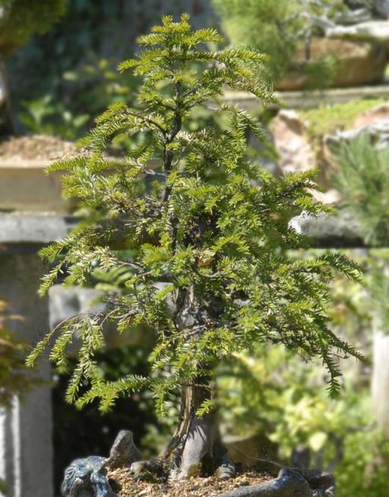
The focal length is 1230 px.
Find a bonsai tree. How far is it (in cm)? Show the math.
Pixel: (191, 240)
Edges: (184, 15), (199, 468)
Apparent span = √((199 - 184)² + (468 - 15)²) = 453 px
Physical span ≈ 56.8 cm
Distance from the camera = focal length · physical span / apparent span = 1230 · 56.8 / 453 = 154.2 cm
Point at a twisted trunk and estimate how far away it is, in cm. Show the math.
Pixel: (193, 427)
Edges: (191, 287), (199, 474)
Apparent span = √((199 - 191)² + (474 - 287)²) = 187 px
Physical span ≈ 24.5 cm
Distance from the camera = focal length · physical span / apparent span = 1230 · 24.5 / 187 = 161.1 cm
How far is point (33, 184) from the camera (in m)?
2.213
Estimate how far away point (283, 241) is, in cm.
156.0
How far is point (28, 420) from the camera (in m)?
2.382
